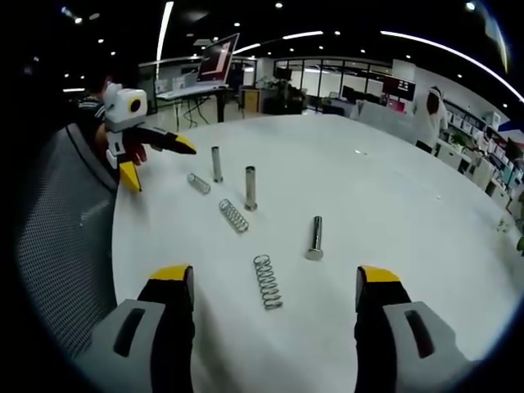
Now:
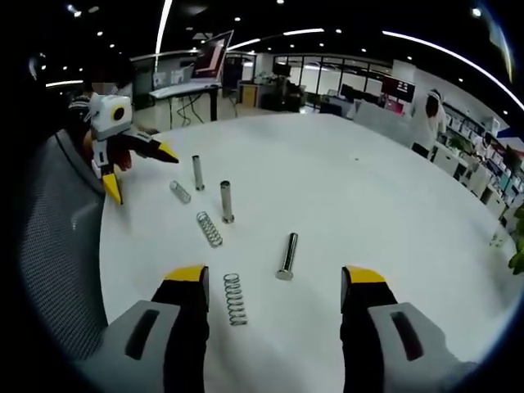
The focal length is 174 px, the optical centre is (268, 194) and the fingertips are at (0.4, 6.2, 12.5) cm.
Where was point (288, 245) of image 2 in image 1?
[314, 227]
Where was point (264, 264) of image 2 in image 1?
[291, 246]
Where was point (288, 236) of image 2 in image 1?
[313, 219]
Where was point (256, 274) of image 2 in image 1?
[286, 256]
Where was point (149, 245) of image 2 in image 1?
[168, 234]
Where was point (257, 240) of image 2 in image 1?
[282, 224]
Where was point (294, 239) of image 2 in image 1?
[319, 222]
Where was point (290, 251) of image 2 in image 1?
[317, 233]
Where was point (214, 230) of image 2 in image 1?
[238, 216]
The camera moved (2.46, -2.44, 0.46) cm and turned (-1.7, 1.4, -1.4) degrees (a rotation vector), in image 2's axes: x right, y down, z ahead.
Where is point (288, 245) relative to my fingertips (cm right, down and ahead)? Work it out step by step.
Same point in image 1: (314, 227)
Lens distortion: small
With the camera's turn undone = (314, 227) rotated by (1.7, -1.4, 1.4) degrees = (309, 223)
Shift in y = 223 - 245 = -22 px
Pixels from centre = 223 - 194 = 29 px
Depth = (focal length * move down - pixels from centre * move ahead) / shift = (174 * (-2.44) - 29 * 0.46) / (-22) = (-424.56 - 13.34) / (-22) = -437.9 / (-22) = 19.9 cm
Right of the camera ~ 2.4 cm
Down from the camera ~ 6.0 cm
Offset = (right, down, depth) - fingertips = (2.4, 6.0, 19.9) - (0.4, 6.2, 12.5) = (2.0, -0.2, 7.4) cm
Between the fingers? no
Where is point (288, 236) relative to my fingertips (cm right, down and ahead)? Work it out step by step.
Same point in image 1: (313, 219)
Lens distortion: small
With the camera's turn undone = (313, 219) rotated by (1.7, -1.4, 1.4) degrees = (308, 215)
Shift in y = 215 - 236 = -21 px
Pixels from centre = 215 - 194 = 21 px
Depth = (focal length * move down - pixels from centre * move ahead) / shift = (174 * (-2.44) - 21 * 0.46) / (-21) = (-424.56 - 9.66) / (-21) = -434.22 / (-21) = 20.7 cm
Right of the camera ~ 2.5 cm
Down from the camera ~ 5.1 cm
Offset = (right, down, depth) - fingertips = (2.5, 5.1, 20.7) - (0.4, 6.2, 12.5) = (2.1, -1.1, 8.2) cm
Between the fingers? no
